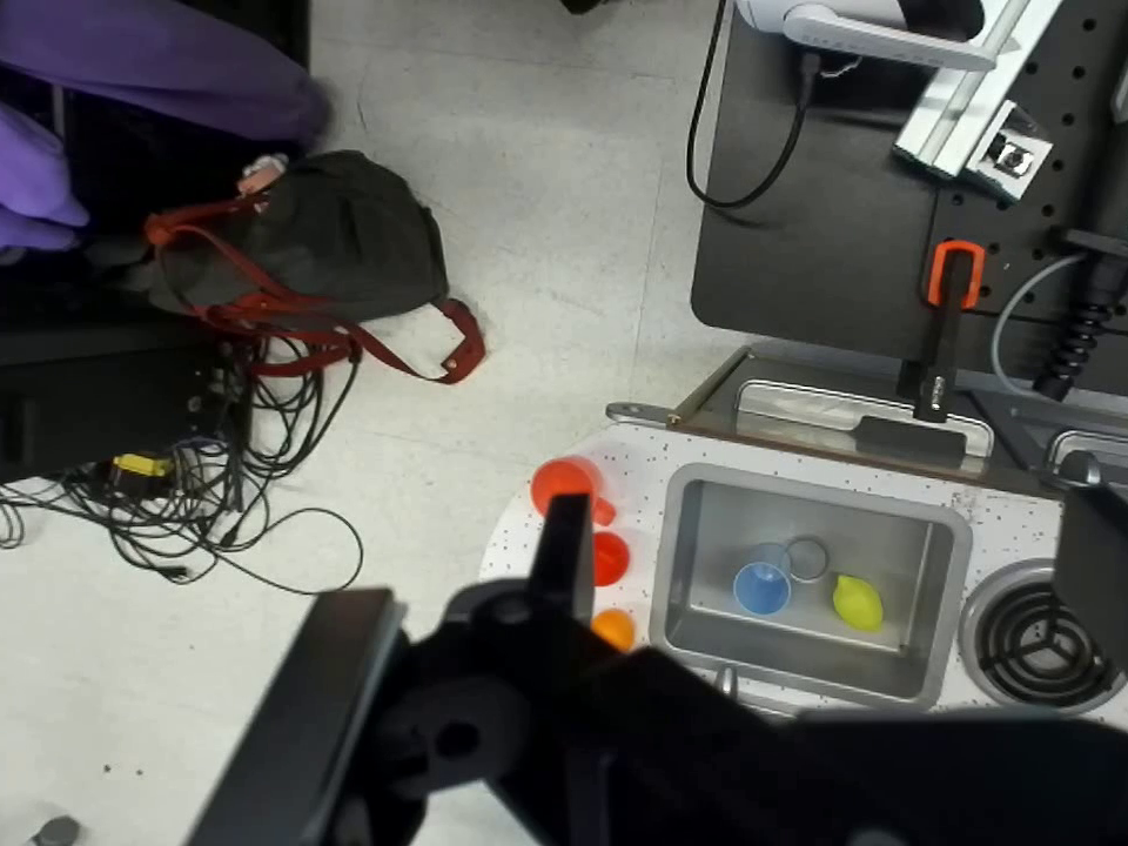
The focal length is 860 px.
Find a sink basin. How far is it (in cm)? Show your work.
Position in the image: (895, 542)
Edge pixels: (660, 561), (958, 616)
Apparent span = √((958 - 660)² + (616 - 561)²) = 303 px
True span ≈ 25.8 cm
Depth = focal length × true span / apparent span = 860 × 25.8 / 303 = 73.2 cm
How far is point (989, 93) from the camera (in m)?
0.47
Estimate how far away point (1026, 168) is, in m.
0.48
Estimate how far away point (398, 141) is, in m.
1.33
